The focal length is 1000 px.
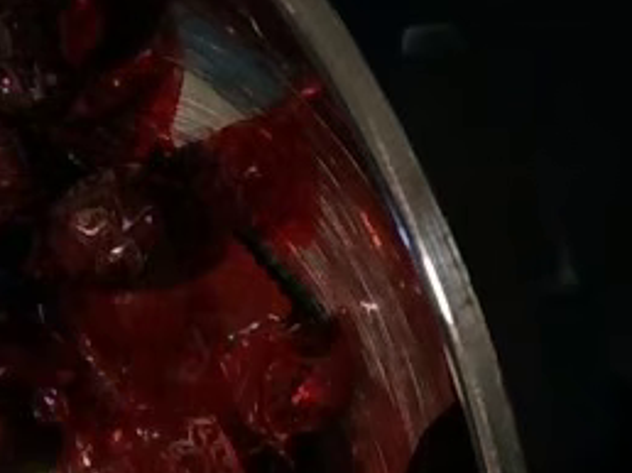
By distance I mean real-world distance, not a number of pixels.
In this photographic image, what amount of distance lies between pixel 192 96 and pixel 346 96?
0.07 metres

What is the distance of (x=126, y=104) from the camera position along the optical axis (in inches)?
5.77

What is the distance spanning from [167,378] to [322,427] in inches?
0.95

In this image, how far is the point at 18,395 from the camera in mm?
157

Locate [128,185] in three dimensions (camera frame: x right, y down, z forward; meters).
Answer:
(-0.024, -0.007, 0.140)

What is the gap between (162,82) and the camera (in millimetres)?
145

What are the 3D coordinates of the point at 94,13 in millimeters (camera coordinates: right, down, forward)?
(-28, -29, 142)

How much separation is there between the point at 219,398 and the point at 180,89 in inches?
1.69

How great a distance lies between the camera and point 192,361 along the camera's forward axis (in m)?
0.15

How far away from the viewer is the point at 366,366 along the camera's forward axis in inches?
5.31

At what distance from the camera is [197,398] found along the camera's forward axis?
146 mm

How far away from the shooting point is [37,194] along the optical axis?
147mm

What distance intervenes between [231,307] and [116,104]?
0.105 feet

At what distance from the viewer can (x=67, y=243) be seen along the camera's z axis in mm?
145

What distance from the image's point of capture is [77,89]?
0.15 meters

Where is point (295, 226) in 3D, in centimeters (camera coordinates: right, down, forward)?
(-0.2, -0.1, 13.7)
